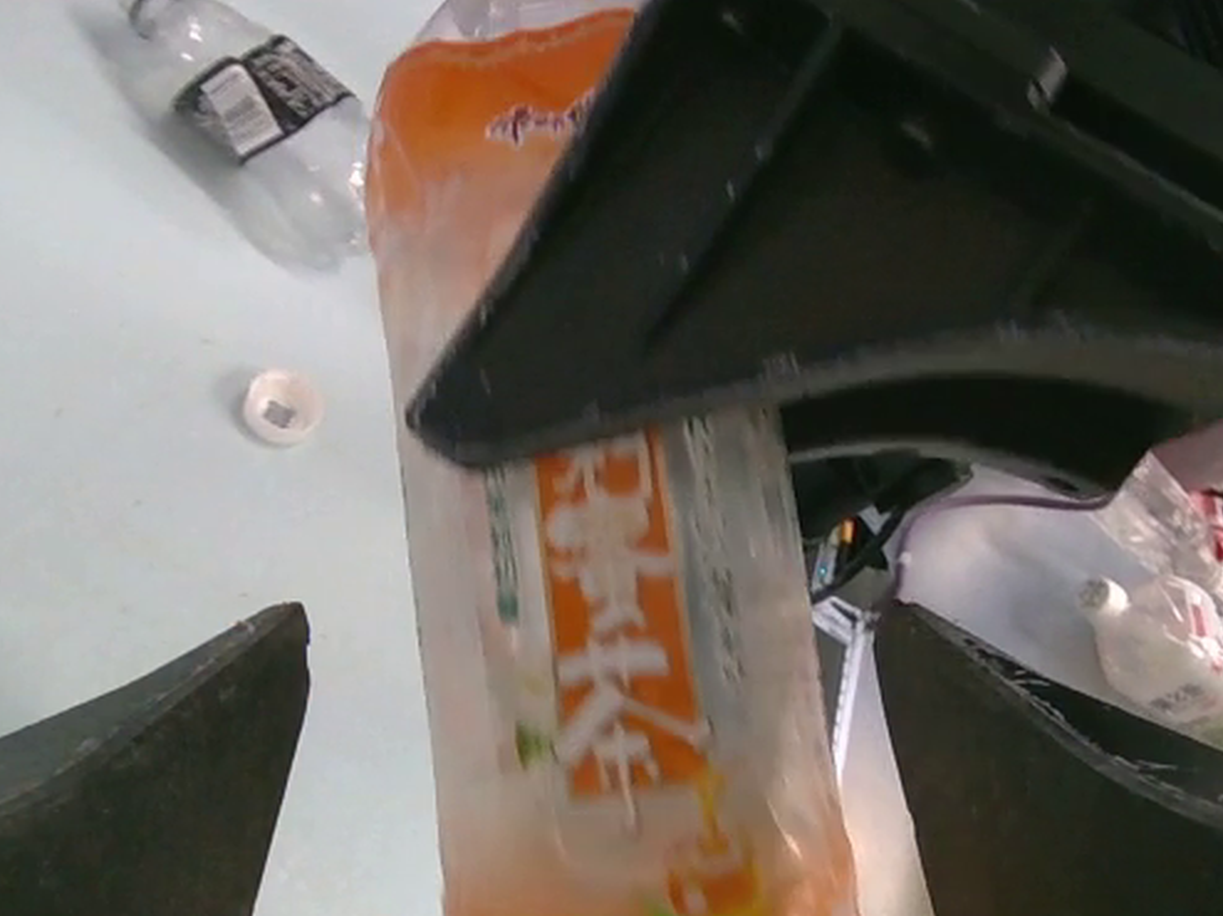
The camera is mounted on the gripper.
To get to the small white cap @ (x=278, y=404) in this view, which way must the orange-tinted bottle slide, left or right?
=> Left.
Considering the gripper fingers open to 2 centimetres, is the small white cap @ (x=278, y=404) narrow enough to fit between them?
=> No.
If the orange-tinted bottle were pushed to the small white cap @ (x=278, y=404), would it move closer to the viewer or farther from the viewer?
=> Farther.
